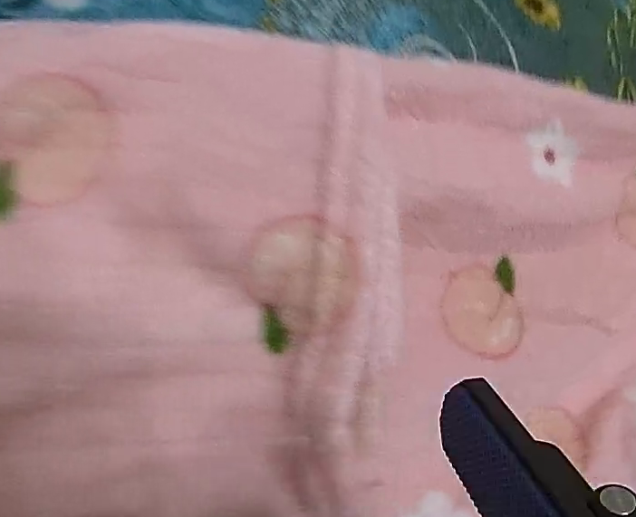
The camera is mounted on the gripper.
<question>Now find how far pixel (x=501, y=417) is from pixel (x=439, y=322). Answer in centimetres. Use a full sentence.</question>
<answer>A string stretched from pixel (x=439, y=322) to pixel (x=501, y=417) would measure 14.1 cm.</answer>
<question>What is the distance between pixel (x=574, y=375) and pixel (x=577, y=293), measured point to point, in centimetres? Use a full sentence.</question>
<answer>The estimated distance from pixel (x=577, y=293) to pixel (x=574, y=375) is 4.2 cm.</answer>
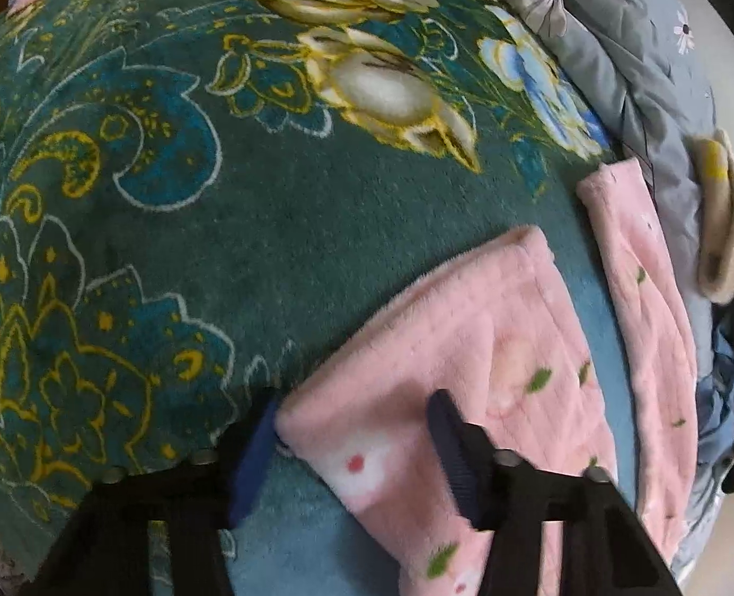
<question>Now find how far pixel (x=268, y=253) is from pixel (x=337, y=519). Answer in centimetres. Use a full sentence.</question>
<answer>A string stretched from pixel (x=337, y=519) to pixel (x=268, y=253) would measure 12.9 cm.</answer>
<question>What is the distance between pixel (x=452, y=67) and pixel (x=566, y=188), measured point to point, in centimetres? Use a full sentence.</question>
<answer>The estimated distance from pixel (x=566, y=188) to pixel (x=452, y=67) is 13.3 cm.</answer>
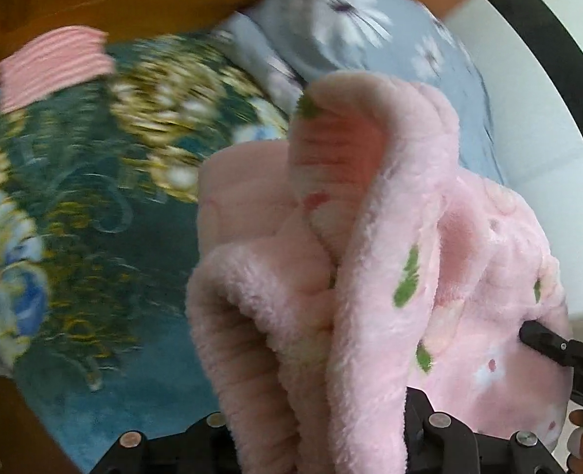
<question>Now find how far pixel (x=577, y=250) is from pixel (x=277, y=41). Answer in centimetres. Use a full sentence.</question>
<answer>A string stretched from pixel (x=277, y=41) to pixel (x=577, y=250) would measure 143.9 cm.</answer>
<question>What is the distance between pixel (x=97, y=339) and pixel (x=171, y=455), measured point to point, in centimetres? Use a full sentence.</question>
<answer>The estimated distance from pixel (x=171, y=455) to pixel (x=97, y=339) is 34.7 cm.</answer>
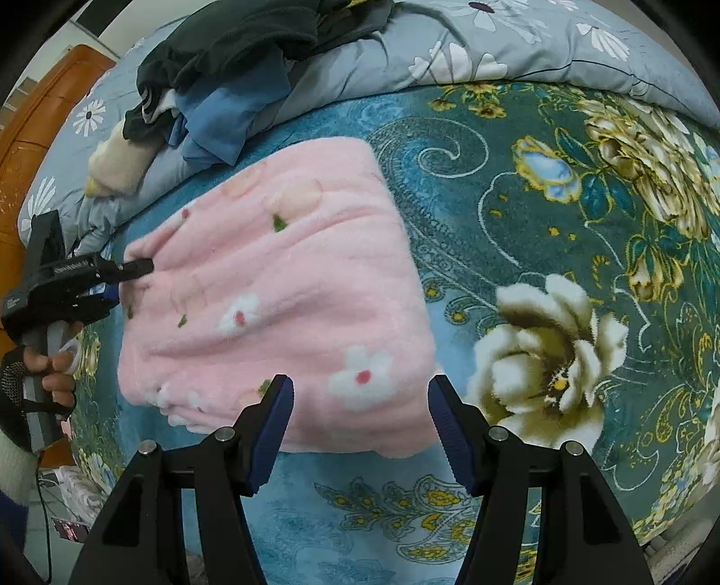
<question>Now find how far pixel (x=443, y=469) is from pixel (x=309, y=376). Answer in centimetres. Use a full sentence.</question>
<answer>A string stretched from pixel (x=309, y=376) to pixel (x=443, y=469) would measure 14.8 cm.</answer>
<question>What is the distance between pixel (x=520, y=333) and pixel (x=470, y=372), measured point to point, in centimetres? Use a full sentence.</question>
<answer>The estimated distance from pixel (x=470, y=372) to pixel (x=520, y=333) is 5.3 cm.</answer>
